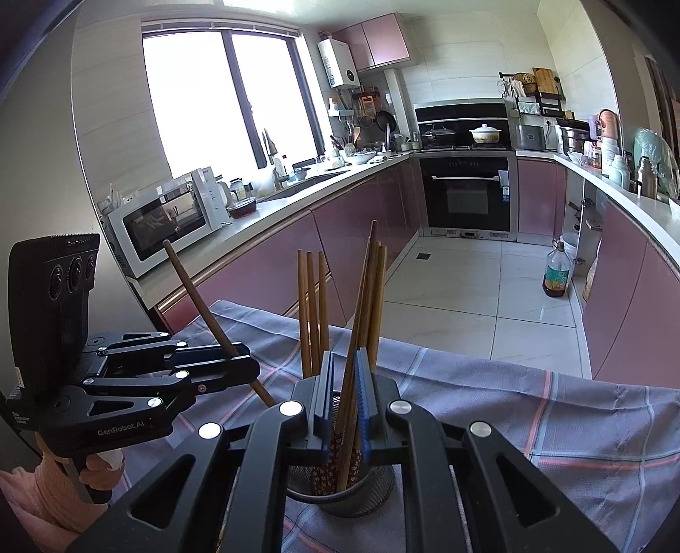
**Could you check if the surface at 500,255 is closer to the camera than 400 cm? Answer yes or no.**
Yes

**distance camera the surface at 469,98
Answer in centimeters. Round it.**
172 cm

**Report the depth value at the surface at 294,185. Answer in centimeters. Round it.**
153 cm

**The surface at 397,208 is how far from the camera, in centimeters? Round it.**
184 cm

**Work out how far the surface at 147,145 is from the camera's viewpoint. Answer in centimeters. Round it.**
83 cm

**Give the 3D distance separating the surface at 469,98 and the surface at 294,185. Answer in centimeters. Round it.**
191 cm

